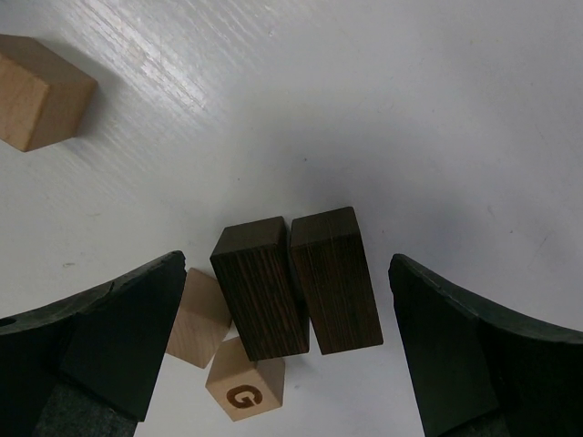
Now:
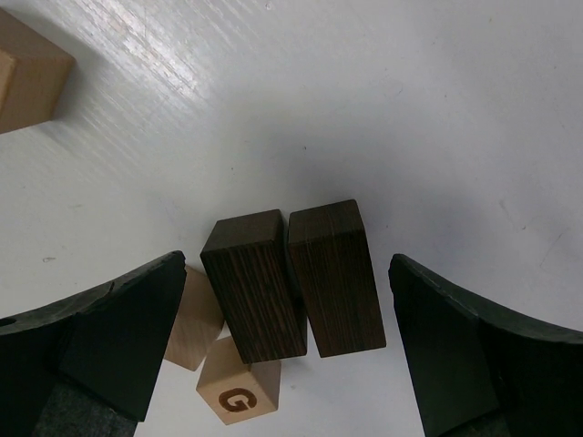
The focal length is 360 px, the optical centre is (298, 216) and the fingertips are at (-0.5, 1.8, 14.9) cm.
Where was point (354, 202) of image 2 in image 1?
[351, 209]
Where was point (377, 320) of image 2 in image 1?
[374, 319]
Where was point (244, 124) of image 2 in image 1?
[249, 138]
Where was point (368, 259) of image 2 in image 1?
[364, 261]
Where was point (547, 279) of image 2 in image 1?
[535, 279]
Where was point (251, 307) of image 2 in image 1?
[257, 306]
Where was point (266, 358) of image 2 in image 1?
[271, 355]
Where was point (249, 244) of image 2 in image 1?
[254, 248]
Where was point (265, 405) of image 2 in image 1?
[270, 401]
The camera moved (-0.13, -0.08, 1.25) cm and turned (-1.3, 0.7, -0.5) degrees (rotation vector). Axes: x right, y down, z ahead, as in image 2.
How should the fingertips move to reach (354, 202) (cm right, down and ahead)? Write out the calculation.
Same point in image 1: (351, 209)
Lens distortion: small
Without the rotation = (351, 209) rotated by (1.3, -0.7, 0.5) degrees = (347, 201)
Disparity in x = 347 − 354 = -7 px, too small to triangulate
Estimated depth ≈ 15.1 cm
Right of the camera = (x − centre x) × depth / focal length = (354 − 298) × 15.1 / 360 = 2.3 cm
Down from the camera = (y − centre y) × depth / focal length = (202 − 216) × 15.1 / 360 = -0.6 cm
From the fingertips = (right, down, depth) − fingertips = (2.3, -0.6, 15.1) − (-0.5, 1.8, 14.9) = (2.8, -2.4, 0.2) cm
Between the fingers? no
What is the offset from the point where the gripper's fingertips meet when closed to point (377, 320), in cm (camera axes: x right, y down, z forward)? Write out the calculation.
Same point in image 1: (374, 319)
Lens distortion: small
Without the rotation = (374, 319) rotated by (1.3, -0.7, 0.5) degrees = (368, 311)
Disparity in x = 368 − 377 = -9 px, too small to triangulate
Estimated depth ≈ 14.6 cm
Right of the camera = (x − centre x) × depth / focal length = (377 − 298) × 14.6 / 360 = 3.2 cm
Down from the camera = (y − centre y) × depth / focal length = (320 − 216) × 14.6 / 360 = 4.2 cm
From the fingertips = (right, down, depth) − fingertips = (3.2, 4.2, 14.6) − (-0.5, 1.8, 14.9) = (3.7, 2.4, -0.3) cm
Between the fingers? maybe
